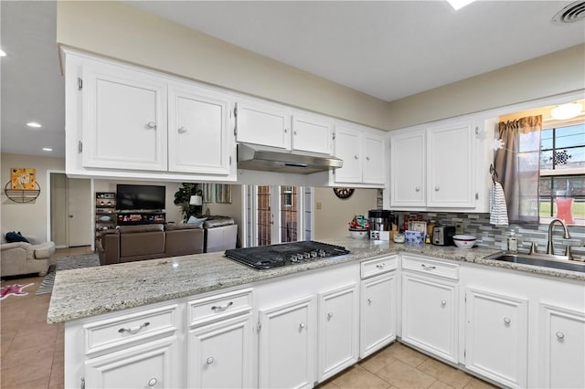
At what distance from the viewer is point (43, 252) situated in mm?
4941

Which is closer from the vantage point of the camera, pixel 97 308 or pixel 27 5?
pixel 97 308

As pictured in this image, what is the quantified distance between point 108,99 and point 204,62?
2.11 ft

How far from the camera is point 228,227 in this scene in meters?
3.45

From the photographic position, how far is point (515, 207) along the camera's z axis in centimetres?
242

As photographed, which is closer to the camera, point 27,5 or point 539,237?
point 27,5

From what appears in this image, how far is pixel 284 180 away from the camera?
2.67 metres

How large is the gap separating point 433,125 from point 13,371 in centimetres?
435

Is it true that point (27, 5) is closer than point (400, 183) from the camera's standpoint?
Yes

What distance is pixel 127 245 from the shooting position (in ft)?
14.6

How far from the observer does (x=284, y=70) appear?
7.36ft

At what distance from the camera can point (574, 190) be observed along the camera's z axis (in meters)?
2.24

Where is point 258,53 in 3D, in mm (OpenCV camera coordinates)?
(-261, -1074, 2076)

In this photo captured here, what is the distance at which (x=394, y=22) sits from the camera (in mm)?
1690

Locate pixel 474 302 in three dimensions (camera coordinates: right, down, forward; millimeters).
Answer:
(1392, 827, 2084)

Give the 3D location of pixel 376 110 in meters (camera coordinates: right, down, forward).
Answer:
(0.91, -0.92, 2.96)

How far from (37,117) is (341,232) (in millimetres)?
4334

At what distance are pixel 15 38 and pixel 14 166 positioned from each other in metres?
6.58

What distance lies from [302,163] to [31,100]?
10.5ft

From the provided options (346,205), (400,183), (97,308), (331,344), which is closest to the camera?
(97,308)

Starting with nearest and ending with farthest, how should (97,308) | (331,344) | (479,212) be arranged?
1. (97,308)
2. (331,344)
3. (479,212)

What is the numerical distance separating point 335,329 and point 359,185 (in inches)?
55.7

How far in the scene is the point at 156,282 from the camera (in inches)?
58.4
